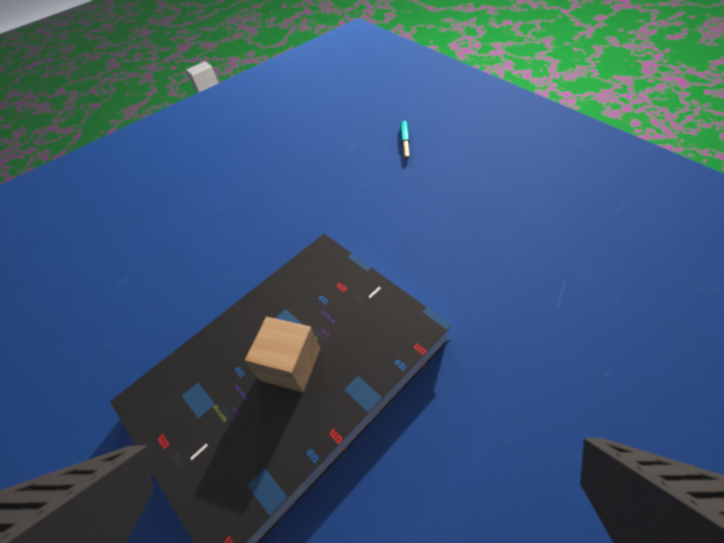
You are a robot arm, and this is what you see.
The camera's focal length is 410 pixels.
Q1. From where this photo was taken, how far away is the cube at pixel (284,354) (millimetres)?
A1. Approximately 288 mm.

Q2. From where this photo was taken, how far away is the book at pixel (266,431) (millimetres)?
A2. Approximately 294 mm.

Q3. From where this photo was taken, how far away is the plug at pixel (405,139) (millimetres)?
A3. Approximately 501 mm.

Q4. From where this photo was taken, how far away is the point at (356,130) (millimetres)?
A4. Approximately 540 mm.

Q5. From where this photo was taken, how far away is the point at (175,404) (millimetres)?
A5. Approximately 314 mm.

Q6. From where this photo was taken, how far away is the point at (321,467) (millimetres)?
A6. Approximately 287 mm.

